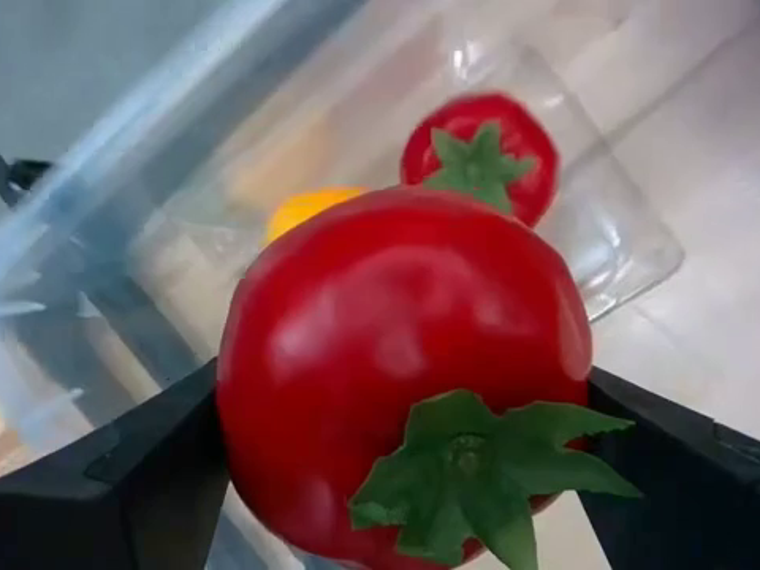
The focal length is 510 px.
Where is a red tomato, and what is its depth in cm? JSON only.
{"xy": [407, 301], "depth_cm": 7.3}
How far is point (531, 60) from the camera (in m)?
0.256
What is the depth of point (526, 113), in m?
0.214
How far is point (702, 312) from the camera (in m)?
0.256
